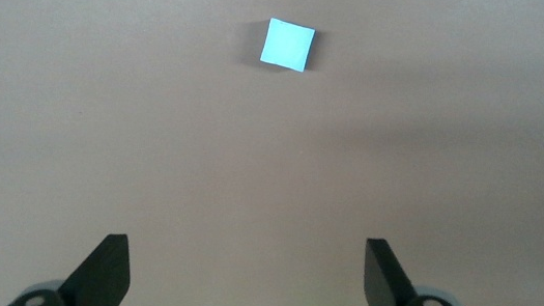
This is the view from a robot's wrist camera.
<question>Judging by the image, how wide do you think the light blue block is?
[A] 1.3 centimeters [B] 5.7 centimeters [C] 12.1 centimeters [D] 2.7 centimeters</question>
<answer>[B] 5.7 centimeters</answer>
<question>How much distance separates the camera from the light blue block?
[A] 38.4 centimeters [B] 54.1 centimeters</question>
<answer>[B] 54.1 centimeters</answer>
